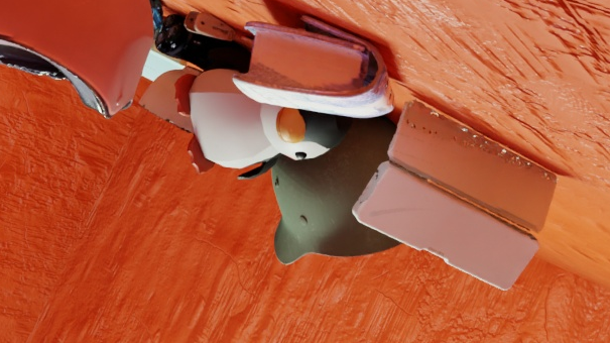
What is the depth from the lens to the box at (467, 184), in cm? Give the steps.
Edge pixels: (377, 168), (538, 249)
Real size parallel to the image plane ≈ 18.1 cm
Size in the image = √((538 - 377)² + (249 - 168)²) = 180 px
Focal length ≈ 930 px
Depth = focal length × real size / size in the image = 930 × 18.1 / 180 = 93.5 cm
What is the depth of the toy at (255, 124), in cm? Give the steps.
Edge pixels: (189, 83), (337, 146)
Real size parallel to the image plane ≈ 18.1 cm
Size in the image = √((337 - 189)² + (146 - 83)²) = 161 px
Depth = focal length × real size / size in the image = 930 × 18.1 / 161 = 104.6 cm
